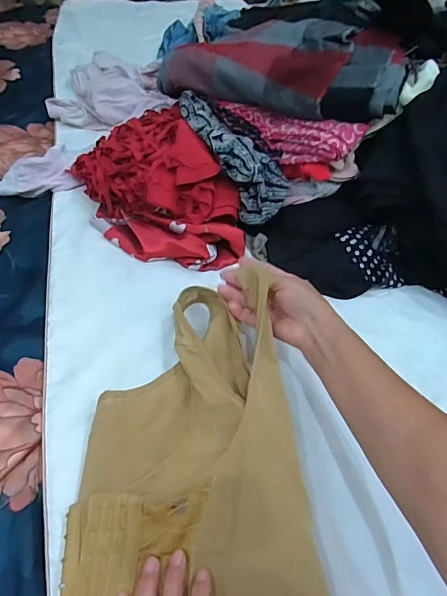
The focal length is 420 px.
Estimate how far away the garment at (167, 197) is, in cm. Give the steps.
Endpoints: (116, 127), (219, 269)
Physical size ≈ 26.4 cm
Apparent size = sqrt((219 - 116)^2 + (269 - 127)^2) = 175 px
Distance from the camera = focal length * physical size / apparent size = 420 * 26.4 / 175 = 63.4 cm
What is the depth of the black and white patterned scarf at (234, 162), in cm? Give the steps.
Endpoints: (187, 91), (261, 225)
Physical size ≈ 23.4 cm
Apparent size = sqrt((261 - 187)^2 + (225 - 91)^2) = 153 px
Distance from the camera = focal length * physical size / apparent size = 420 * 23.4 / 153 = 64.2 cm
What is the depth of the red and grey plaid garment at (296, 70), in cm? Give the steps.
Endpoints: (166, 55), (399, 95)
Physical size ≈ 35.8 cm
Apparent size = sqrt((399 - 166)^2 + (95 - 55)^2) = 236 px
Distance from the camera = focal length * physical size / apparent size = 420 * 35.8 / 236 = 63.7 cm
